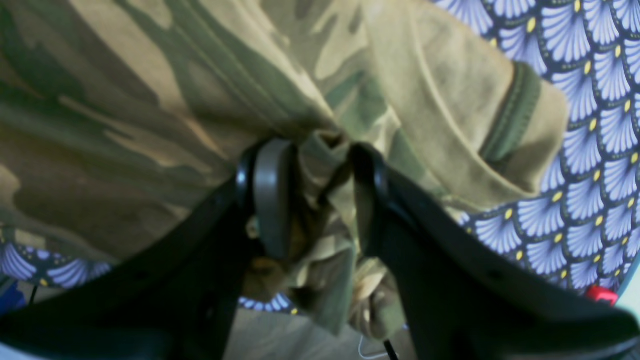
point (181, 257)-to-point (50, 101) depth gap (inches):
1
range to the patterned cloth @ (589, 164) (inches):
6
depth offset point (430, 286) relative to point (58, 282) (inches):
-2
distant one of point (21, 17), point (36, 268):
point (36, 268)
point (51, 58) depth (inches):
3
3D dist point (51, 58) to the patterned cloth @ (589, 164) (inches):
10
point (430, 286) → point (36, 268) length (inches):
6
